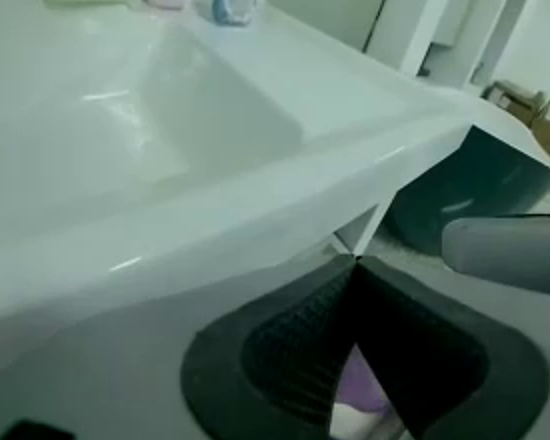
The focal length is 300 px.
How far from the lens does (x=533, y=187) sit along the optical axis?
0.710 m

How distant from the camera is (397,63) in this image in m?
1.065

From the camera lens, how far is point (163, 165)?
333mm

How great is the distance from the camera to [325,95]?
0.908 feet

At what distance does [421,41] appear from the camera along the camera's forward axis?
101.2 centimetres

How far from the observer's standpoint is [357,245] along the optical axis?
1.383 ft

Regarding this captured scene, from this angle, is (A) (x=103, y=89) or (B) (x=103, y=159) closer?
(B) (x=103, y=159)

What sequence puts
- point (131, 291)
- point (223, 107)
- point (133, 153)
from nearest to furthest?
1. point (131, 291)
2. point (223, 107)
3. point (133, 153)

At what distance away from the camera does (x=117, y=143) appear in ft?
1.112

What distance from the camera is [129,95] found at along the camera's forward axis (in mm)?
384

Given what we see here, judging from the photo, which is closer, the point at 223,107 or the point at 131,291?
the point at 131,291

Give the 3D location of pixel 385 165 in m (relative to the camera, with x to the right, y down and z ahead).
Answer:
(0.068, -0.032, 0.178)

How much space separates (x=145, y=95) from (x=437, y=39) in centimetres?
174.0

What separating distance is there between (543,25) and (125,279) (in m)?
4.215

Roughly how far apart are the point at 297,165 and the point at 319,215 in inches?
1.10

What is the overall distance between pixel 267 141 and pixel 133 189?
0.149 m

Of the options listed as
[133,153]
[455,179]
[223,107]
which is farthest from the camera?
[455,179]

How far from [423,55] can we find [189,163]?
1266mm

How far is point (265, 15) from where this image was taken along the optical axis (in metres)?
0.446

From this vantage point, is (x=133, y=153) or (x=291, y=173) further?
(x=133, y=153)

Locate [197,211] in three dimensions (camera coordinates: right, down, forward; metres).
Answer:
(-0.030, -0.003, 0.120)

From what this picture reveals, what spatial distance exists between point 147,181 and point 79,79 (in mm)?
174

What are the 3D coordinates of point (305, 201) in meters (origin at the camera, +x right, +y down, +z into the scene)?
(0.013, -0.008, 0.140)
